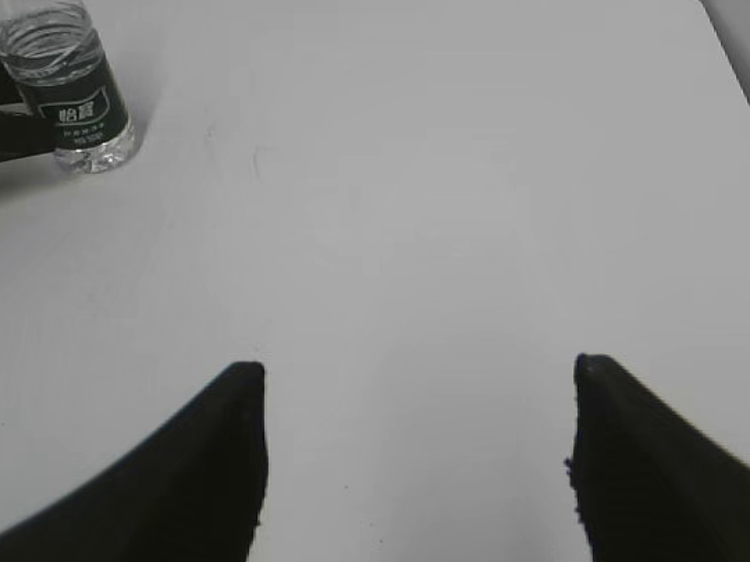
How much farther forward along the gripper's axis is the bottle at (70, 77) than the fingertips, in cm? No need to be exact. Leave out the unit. 34
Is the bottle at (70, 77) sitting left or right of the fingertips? left
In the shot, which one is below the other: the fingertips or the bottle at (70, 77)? the fingertips
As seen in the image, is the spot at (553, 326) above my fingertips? yes
